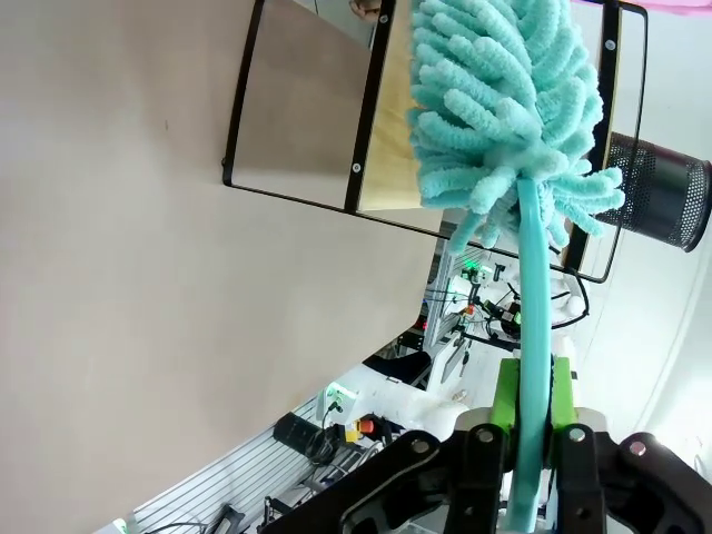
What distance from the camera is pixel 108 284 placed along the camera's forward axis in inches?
13.09

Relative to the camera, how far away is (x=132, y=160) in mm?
320

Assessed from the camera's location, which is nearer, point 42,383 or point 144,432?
point 42,383

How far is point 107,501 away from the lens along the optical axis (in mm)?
361

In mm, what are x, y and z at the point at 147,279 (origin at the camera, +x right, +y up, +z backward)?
(-230, 8, -385)

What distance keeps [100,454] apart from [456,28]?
486mm

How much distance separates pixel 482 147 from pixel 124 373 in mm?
416

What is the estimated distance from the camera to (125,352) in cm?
37.4

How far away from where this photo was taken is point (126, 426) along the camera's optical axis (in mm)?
391

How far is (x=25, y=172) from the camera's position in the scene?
0.209m

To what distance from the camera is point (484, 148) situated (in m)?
0.134

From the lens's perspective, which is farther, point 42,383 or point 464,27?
point 42,383

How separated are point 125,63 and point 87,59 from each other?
0.146 ft

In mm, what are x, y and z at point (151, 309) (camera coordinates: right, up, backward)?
(-234, -24, -401)

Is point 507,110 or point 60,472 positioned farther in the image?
point 60,472

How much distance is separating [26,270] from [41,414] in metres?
0.133

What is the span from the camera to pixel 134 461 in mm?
411
